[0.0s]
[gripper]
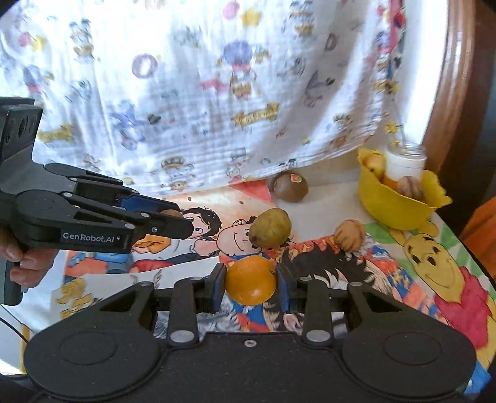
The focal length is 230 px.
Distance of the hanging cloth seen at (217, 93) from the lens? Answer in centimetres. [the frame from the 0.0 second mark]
27.7
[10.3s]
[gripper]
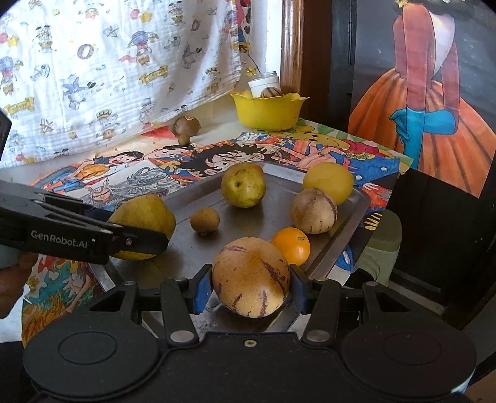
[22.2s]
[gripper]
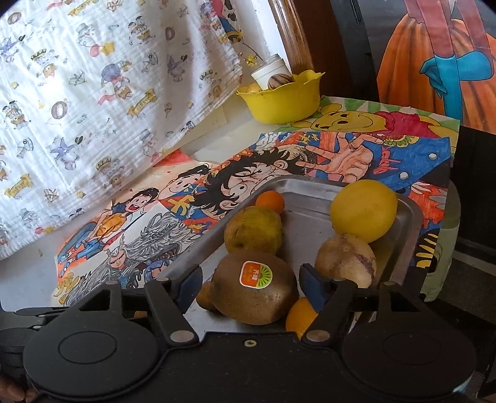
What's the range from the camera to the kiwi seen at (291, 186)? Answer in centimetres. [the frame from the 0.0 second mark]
41.9
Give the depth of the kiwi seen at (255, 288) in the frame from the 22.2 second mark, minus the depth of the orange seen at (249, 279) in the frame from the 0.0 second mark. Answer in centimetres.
2.2
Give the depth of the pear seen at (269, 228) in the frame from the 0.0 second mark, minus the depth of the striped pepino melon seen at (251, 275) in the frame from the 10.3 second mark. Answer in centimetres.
20.6
